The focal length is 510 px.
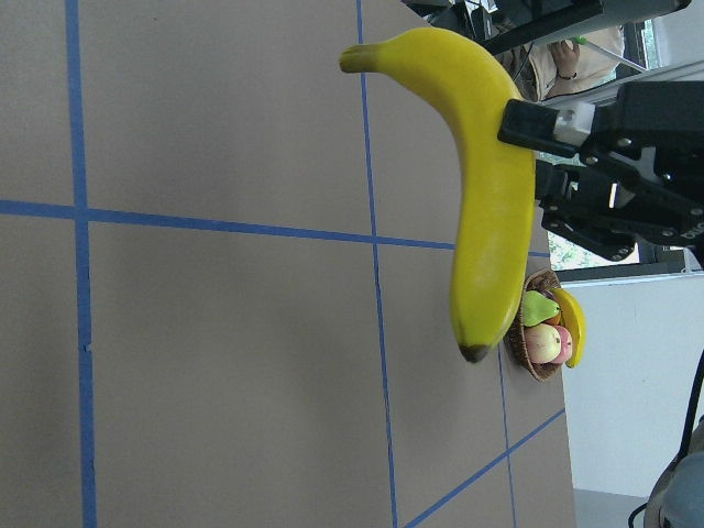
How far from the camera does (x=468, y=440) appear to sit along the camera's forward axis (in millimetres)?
873

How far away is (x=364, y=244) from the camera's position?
2.259 feet

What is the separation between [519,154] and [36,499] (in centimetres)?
39.2

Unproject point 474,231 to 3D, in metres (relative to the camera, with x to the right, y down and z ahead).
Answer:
(0.072, -0.020, 0.299)

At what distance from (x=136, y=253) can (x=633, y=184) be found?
0.367 m

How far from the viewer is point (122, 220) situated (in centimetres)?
41.9

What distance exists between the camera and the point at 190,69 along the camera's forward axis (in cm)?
48.8

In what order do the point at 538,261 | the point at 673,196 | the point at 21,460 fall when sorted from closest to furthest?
the point at 673,196, the point at 21,460, the point at 538,261

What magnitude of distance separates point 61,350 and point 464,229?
0.983 ft

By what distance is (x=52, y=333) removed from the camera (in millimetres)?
368

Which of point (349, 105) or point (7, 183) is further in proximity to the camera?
point (349, 105)

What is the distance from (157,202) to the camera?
44.7 cm

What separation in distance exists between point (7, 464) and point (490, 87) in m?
0.395

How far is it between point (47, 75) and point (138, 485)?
326 millimetres

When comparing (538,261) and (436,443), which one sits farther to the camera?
(538,261)

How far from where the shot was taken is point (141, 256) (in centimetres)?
42.9

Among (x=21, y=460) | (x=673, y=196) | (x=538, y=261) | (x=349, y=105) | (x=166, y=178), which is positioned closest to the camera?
(x=673, y=196)

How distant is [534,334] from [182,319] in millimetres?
804

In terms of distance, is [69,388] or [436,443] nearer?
[69,388]

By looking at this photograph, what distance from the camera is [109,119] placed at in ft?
1.375

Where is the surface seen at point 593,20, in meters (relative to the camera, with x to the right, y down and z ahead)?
(0.527, -0.537, 1.110)

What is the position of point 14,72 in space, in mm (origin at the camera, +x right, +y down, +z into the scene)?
(-243, -140, 365)

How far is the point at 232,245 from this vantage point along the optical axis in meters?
0.509
